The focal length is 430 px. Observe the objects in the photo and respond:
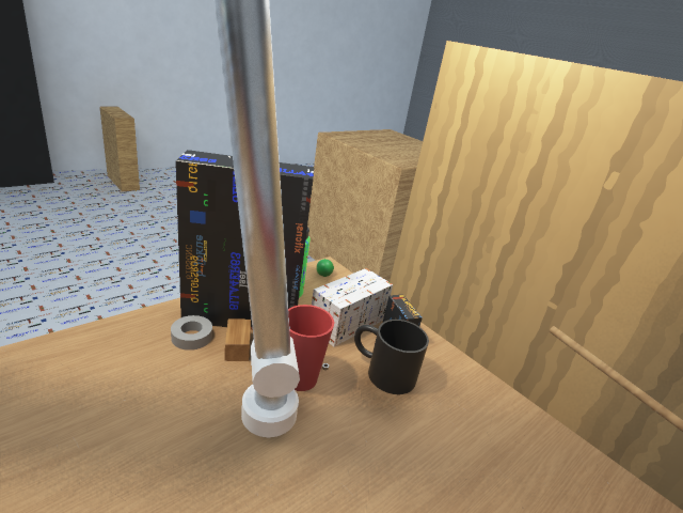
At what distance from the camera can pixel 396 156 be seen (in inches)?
77.03

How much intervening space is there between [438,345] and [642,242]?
389 millimetres

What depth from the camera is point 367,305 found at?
73.8 centimetres

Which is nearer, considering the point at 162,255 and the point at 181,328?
the point at 181,328

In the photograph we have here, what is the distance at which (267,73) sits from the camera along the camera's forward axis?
0.357 m

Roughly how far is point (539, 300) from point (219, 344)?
0.644 metres

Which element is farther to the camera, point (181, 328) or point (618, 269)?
point (618, 269)

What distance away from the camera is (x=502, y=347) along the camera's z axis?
99.6cm

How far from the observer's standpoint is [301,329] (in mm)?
639

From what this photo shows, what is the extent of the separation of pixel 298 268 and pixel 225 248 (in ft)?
0.372

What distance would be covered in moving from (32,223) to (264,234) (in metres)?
2.439

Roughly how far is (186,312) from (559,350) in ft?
2.403

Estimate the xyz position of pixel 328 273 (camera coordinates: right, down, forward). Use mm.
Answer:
(-27, 34, 894)

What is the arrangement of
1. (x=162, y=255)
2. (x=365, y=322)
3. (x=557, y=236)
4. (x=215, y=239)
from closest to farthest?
(x=215, y=239) < (x=365, y=322) < (x=557, y=236) < (x=162, y=255)

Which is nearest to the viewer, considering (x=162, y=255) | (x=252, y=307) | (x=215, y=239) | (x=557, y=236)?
(x=252, y=307)

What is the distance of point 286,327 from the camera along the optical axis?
49.6cm

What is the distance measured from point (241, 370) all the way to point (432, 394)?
0.950 ft

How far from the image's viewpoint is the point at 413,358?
0.617 meters

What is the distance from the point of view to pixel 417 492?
51.5 centimetres

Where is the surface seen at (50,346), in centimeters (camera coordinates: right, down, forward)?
(-42.1, 13.1, 62.9)

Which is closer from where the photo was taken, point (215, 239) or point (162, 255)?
point (215, 239)

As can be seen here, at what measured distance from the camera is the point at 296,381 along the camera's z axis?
51.6cm

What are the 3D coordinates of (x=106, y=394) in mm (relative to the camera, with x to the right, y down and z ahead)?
(-309, 182, 571)
